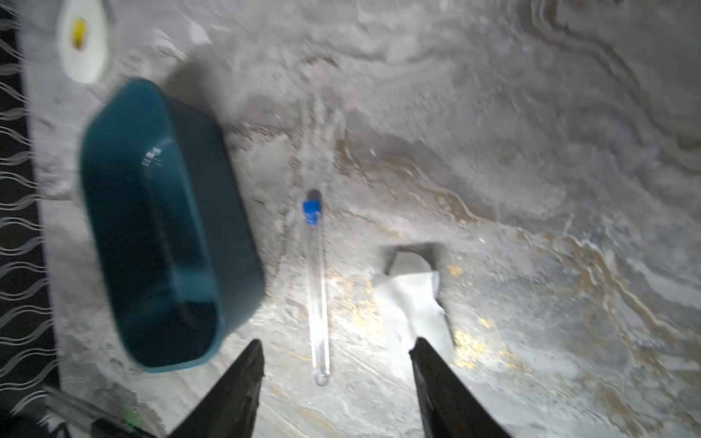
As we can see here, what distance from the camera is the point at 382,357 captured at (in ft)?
0.693

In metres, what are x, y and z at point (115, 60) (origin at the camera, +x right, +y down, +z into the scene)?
(-0.313, -0.202, 0.342)

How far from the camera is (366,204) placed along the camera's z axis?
0.208m

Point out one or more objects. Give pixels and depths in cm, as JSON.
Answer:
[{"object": "white tape roll", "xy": [85, 41], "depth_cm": 35.6}, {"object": "crumpled white tissue", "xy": [411, 302], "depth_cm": 18.2}, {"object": "teal tray", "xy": [114, 170], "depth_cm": 28.1}]

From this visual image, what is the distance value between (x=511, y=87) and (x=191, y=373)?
17.16 inches

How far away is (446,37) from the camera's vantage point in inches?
6.98

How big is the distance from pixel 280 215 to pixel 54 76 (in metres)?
0.512

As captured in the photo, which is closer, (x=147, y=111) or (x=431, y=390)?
(x=431, y=390)

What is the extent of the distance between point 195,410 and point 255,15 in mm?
298

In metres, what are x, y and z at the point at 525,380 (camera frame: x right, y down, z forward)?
(0.129, 0.107, 0.170)

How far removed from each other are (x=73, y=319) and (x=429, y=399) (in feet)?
2.077

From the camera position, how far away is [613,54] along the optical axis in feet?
0.471

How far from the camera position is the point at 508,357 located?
0.173 m

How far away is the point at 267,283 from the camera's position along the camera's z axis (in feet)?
0.839

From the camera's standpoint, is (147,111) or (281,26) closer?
(281,26)

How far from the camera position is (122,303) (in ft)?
0.876

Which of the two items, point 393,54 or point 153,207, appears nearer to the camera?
point 393,54

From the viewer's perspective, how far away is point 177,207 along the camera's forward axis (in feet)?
0.989
